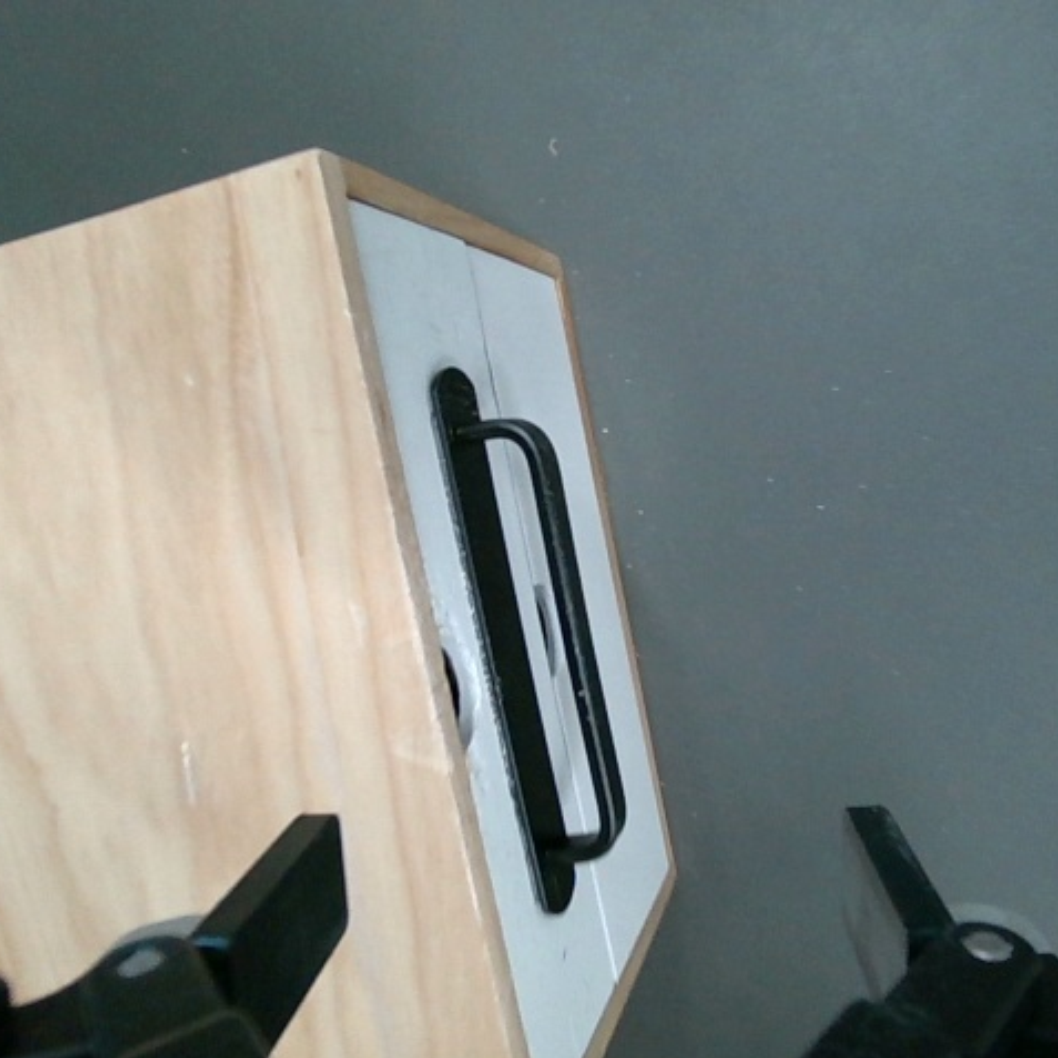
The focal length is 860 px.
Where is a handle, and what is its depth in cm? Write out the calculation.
Location: (462, 433)
Endpoints: (492, 419), (583, 860)
Size in the image = √((583 − 492)² + (860 − 419)²) = 450 px
True size ≈ 16.4 cm
Depth = focal length × true size ÷ size in the image = 860 × 16.4 ÷ 450 = 31.3 cm
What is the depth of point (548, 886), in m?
0.316
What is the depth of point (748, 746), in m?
0.469
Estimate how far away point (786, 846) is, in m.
0.473
